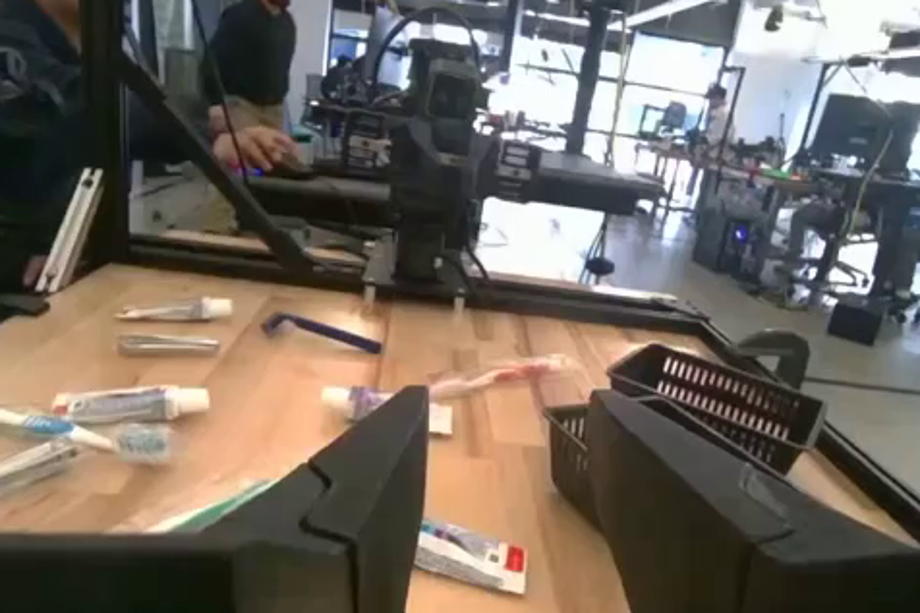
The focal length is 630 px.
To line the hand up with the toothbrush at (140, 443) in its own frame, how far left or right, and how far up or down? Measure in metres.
Left 0.209 metres and down 0.160 metres.
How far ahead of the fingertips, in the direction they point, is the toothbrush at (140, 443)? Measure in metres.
0.234 metres.
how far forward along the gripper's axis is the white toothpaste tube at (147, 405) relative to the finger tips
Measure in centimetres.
28.2 centimetres.
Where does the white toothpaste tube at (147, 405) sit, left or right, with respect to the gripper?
Left.
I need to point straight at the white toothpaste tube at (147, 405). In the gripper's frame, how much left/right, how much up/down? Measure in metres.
Left 0.227 metres and down 0.161 metres.
